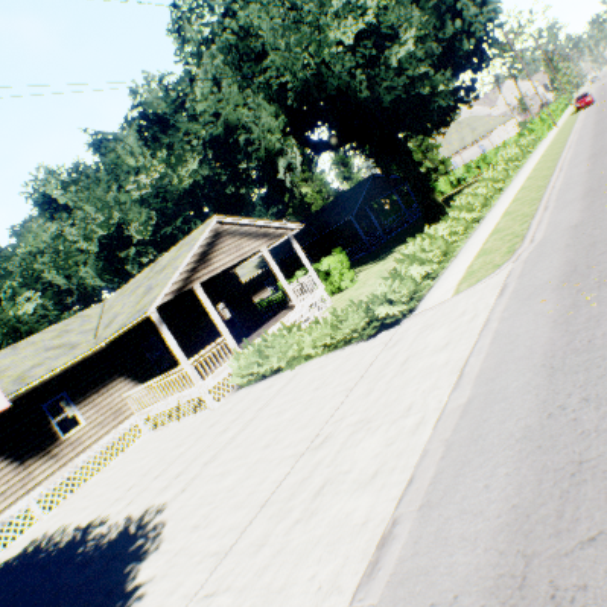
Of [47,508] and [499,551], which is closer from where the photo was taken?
[499,551]

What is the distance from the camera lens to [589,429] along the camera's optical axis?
5764mm

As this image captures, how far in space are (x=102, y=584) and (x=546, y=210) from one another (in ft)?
57.5

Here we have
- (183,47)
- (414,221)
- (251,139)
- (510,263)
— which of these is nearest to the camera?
(510,263)

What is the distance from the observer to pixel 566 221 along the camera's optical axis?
48.4 ft

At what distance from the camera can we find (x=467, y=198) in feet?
78.8

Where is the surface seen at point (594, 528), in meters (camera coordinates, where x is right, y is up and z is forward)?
(2.67, -2.05, 4.56)

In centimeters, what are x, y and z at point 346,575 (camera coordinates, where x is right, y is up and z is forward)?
(51, -319, 597)

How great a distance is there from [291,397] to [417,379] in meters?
5.32

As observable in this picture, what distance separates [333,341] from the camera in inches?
640

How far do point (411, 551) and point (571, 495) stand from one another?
6.06ft

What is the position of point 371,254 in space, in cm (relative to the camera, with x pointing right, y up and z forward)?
(559, 407, 3921)

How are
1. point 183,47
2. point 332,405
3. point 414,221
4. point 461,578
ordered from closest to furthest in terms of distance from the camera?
point 461,578 → point 332,405 → point 183,47 → point 414,221

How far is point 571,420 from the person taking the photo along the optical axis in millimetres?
6103

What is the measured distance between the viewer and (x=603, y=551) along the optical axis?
4.30 m

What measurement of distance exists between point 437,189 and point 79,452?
45739 mm

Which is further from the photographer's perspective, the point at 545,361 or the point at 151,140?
the point at 151,140

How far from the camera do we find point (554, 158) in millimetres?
28670

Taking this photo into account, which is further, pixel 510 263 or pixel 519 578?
pixel 510 263

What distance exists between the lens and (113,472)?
1916cm

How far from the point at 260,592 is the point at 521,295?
8.09 m

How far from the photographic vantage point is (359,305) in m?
16.3

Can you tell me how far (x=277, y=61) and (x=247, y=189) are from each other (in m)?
25.8
